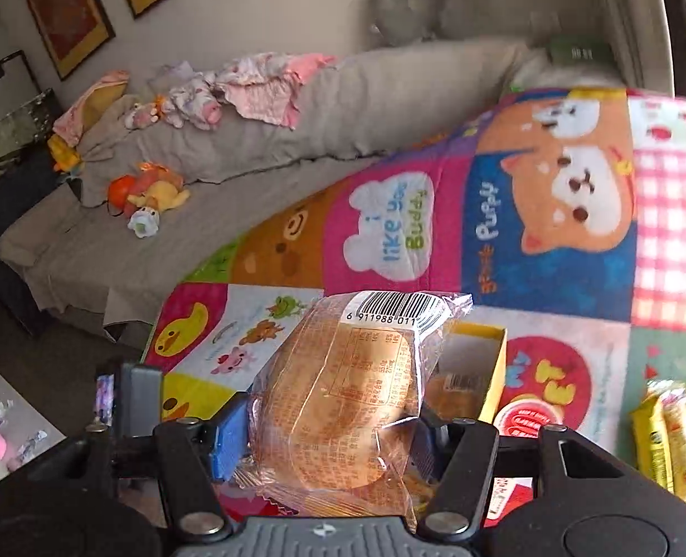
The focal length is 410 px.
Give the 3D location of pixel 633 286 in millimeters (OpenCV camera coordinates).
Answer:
(300, 3, 351)

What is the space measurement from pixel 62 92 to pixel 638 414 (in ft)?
9.52

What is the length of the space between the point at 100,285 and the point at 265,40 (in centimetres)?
102.3

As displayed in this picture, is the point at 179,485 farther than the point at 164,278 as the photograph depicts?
No

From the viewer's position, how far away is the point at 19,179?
1.76 m

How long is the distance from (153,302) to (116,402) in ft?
2.88

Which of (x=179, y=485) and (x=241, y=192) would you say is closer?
(x=179, y=485)

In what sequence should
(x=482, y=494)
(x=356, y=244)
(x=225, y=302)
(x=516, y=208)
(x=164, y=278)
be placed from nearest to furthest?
(x=482, y=494), (x=516, y=208), (x=356, y=244), (x=225, y=302), (x=164, y=278)

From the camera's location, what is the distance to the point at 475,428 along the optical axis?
0.09 m

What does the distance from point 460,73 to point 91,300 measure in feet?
4.51

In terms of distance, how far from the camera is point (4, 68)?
1.78 metres

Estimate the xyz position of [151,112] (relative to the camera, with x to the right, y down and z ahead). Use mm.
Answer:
(-827, -741, 1582)

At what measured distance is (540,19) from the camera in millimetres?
903

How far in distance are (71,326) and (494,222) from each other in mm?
2214

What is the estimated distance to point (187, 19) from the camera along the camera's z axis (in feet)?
4.47

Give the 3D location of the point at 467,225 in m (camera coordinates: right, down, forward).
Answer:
(0.142, -0.062, 0.459)

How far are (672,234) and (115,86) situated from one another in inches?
84.74

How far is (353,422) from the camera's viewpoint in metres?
0.11

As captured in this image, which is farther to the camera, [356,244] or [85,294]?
[85,294]

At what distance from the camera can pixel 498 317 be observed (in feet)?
1.44

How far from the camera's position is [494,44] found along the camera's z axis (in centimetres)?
86.5

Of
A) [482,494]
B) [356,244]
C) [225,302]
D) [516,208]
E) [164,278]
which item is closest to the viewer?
[482,494]

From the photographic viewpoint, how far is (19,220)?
1714mm
